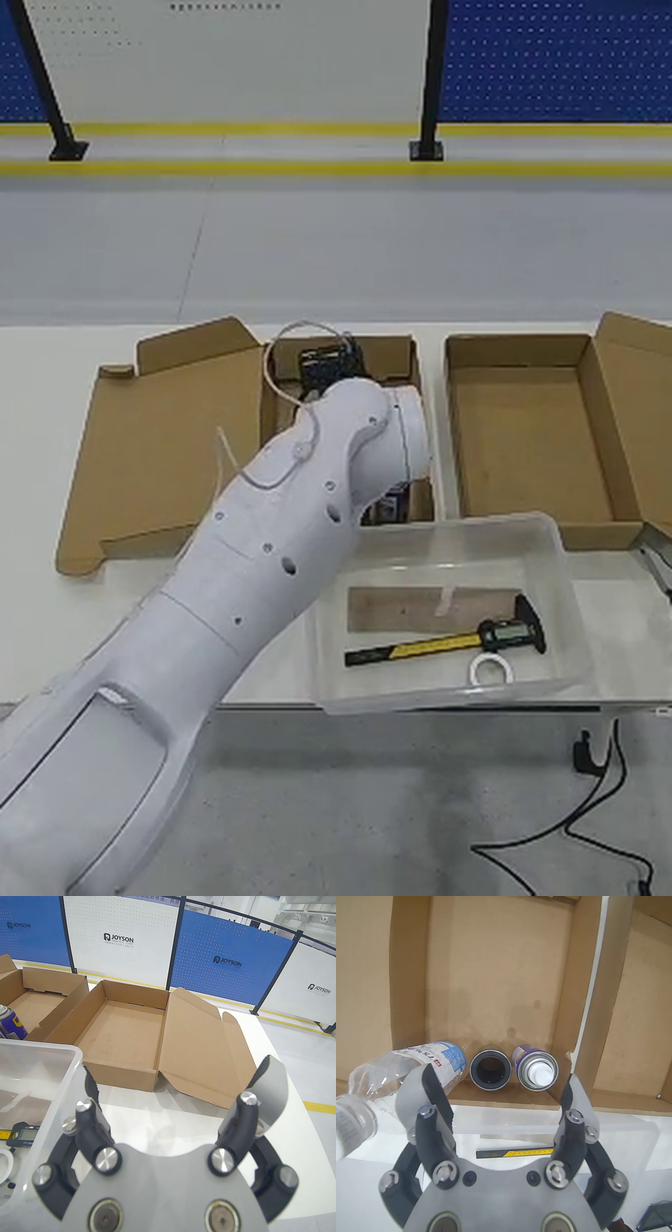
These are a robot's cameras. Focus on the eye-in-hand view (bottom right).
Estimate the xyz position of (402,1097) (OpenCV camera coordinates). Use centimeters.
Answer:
(-6.2, 2.0, 8.9)

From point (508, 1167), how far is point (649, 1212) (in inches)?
93.64

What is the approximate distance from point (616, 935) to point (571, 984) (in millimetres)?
80

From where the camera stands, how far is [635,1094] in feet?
0.929

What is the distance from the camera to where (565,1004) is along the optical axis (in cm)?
21.7

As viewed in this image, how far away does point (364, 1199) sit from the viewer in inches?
41.62

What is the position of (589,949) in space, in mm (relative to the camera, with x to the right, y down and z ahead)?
(100, -135, 177)

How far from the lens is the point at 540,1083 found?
0.148 metres

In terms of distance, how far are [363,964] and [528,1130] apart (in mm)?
264

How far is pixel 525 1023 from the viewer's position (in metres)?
0.241

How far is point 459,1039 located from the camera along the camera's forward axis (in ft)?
0.782

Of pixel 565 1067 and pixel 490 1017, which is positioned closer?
pixel 565 1067

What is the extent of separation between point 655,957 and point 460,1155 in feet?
1.613

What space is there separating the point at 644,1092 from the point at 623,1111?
12.7 centimetres

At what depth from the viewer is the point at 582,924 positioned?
0.190 m

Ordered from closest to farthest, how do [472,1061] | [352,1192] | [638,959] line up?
[472,1061] → [638,959] → [352,1192]

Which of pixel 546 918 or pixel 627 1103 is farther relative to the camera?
pixel 627 1103

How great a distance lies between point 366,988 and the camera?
0.534 feet

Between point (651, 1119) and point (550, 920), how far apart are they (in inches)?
16.52

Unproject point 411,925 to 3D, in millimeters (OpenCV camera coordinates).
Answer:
(-110, -165, 174)

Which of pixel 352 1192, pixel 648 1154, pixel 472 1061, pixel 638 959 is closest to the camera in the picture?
pixel 472 1061

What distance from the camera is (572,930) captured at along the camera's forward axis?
0.696 ft

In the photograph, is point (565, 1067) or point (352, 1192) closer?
point (565, 1067)
